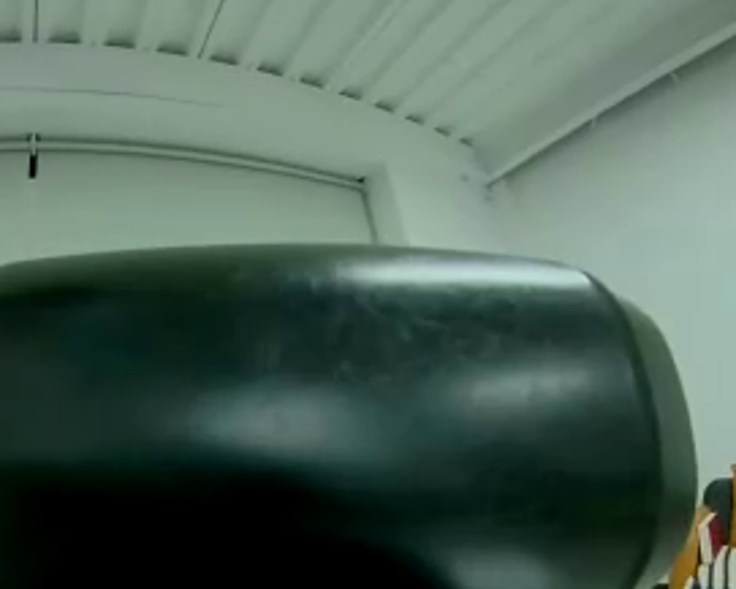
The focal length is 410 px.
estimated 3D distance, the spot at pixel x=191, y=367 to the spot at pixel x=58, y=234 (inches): 72.0
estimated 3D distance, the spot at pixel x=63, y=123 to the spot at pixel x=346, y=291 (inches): 82.4
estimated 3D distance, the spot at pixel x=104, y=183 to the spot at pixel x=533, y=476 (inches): 79.9
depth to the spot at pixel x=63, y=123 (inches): 60.3
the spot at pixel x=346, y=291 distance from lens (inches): 2.7
